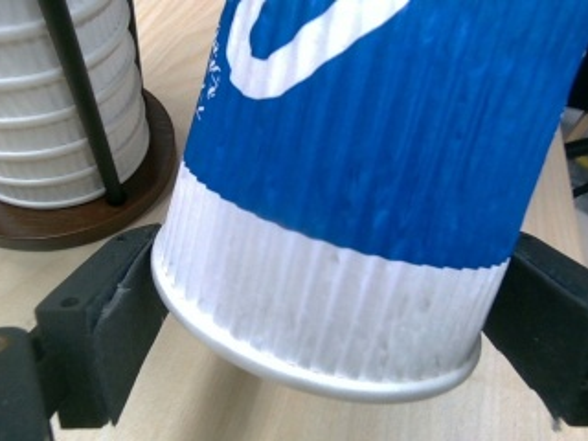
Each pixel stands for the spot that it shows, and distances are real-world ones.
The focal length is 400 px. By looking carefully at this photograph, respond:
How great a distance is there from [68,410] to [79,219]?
116 mm

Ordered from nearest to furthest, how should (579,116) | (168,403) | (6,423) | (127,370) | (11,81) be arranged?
(6,423) < (127,370) < (11,81) < (168,403) < (579,116)

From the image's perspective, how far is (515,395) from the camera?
0.166 metres

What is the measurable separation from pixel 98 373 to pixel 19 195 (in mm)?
126

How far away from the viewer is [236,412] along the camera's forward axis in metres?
0.143

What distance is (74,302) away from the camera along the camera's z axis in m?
0.065

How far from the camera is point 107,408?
0.065 m

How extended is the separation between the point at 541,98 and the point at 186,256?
5.7 centimetres

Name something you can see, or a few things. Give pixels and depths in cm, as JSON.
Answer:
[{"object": "blue-and-white cup", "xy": [368, 184], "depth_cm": 5.5}]

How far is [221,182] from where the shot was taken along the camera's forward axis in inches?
2.37

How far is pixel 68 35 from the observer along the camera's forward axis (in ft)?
0.350

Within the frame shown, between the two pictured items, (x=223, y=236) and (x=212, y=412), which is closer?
(x=223, y=236)

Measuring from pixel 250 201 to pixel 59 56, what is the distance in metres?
0.091

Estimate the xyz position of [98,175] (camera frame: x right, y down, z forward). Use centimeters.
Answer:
(-8.0, -1.8, 16.0)

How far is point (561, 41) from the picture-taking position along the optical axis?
53 millimetres

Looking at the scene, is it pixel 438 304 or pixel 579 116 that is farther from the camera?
pixel 579 116

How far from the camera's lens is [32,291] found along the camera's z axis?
6.00 inches

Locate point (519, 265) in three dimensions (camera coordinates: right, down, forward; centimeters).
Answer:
(4.1, 0.8, 7.4)
